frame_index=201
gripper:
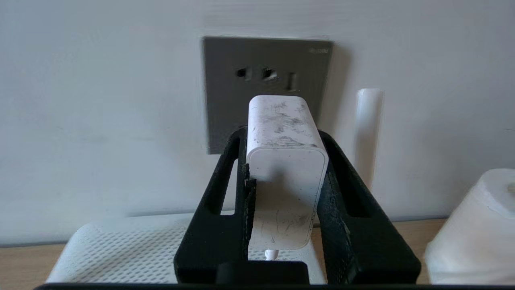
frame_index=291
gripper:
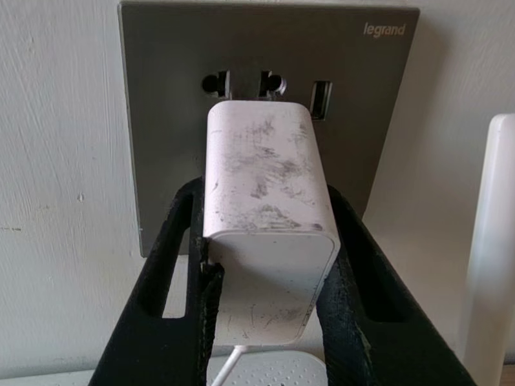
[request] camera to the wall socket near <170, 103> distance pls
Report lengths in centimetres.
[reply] 13.1 cm
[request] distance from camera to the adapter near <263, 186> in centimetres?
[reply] 10.0 cm
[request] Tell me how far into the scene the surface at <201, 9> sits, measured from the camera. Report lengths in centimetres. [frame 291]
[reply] 11.9 cm
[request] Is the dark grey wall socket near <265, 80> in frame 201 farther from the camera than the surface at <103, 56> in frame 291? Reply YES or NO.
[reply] YES
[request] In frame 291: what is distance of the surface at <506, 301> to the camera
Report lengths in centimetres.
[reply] 12.6 cm
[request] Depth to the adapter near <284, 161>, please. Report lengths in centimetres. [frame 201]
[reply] 9.5 cm
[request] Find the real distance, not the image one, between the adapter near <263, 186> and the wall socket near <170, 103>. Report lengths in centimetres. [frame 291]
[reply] 5.0 cm
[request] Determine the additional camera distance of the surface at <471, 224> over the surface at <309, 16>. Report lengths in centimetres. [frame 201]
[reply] 4.0 cm
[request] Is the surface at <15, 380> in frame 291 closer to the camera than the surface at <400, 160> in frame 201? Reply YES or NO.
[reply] YES
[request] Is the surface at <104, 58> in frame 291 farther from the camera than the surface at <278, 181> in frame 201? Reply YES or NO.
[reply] YES
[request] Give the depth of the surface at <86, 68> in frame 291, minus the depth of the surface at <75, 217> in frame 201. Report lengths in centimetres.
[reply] -12.3 cm
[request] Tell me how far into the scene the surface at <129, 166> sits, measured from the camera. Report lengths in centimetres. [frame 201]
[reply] 22.7 cm
